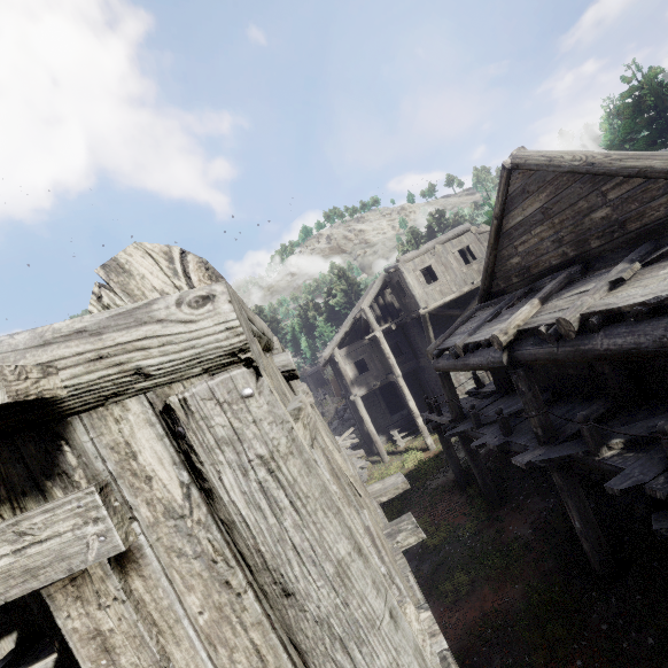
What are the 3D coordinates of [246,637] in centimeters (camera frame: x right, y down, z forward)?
(-30, 105, 124)

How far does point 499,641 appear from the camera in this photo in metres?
8.19

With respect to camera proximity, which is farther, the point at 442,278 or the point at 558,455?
the point at 442,278

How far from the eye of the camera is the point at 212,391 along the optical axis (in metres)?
1.24

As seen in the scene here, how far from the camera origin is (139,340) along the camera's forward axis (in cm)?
127

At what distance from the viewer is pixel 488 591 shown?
9.63 metres

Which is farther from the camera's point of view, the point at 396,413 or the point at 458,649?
the point at 396,413

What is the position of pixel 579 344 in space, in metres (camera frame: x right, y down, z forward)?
(4.15, 0.19, 6.28)

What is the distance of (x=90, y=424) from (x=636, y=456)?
8085 mm

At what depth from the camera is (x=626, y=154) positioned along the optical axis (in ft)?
22.1

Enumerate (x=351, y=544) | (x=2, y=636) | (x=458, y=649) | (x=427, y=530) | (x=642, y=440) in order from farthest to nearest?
(x=427, y=530), (x=458, y=649), (x=2, y=636), (x=642, y=440), (x=351, y=544)

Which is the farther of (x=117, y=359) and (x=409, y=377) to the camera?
(x=409, y=377)

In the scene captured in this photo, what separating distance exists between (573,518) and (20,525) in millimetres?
9802

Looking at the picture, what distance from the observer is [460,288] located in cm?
1950

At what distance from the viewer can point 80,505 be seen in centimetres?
117

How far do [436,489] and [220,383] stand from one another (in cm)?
1722

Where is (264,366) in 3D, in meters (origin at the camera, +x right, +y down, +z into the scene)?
(-0.31, 0.15, 1.65)

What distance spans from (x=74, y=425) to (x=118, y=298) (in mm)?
510

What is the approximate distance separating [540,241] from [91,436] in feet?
34.2

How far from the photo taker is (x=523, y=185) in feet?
29.5

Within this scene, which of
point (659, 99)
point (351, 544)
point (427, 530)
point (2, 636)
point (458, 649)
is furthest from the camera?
point (659, 99)

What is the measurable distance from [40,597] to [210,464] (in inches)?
255

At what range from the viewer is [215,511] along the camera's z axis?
127cm
